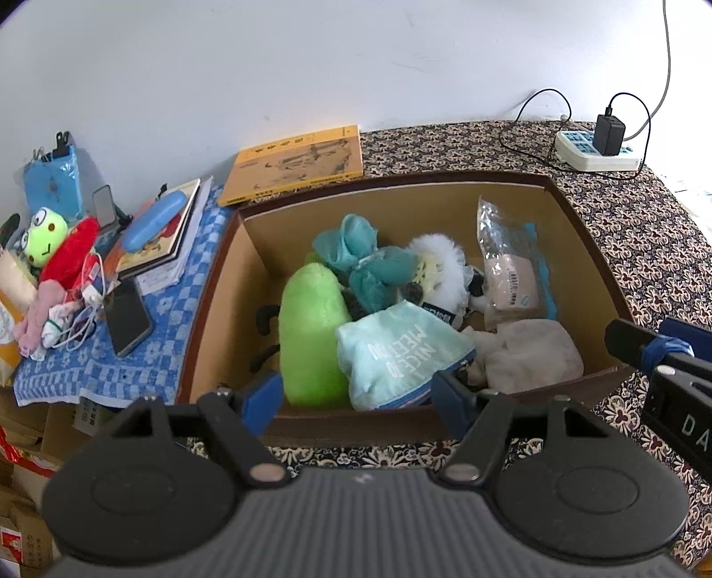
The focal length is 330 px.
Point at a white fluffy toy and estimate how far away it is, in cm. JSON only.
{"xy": [440, 266], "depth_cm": 26.8}
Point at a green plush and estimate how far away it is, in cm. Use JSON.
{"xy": [311, 334], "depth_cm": 24.8}
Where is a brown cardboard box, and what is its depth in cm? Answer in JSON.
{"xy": [213, 284], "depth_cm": 25.9}
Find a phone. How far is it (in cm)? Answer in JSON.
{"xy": [129, 315], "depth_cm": 40.6}
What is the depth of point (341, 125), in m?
0.588
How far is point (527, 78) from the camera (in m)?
0.497
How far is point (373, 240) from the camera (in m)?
0.292
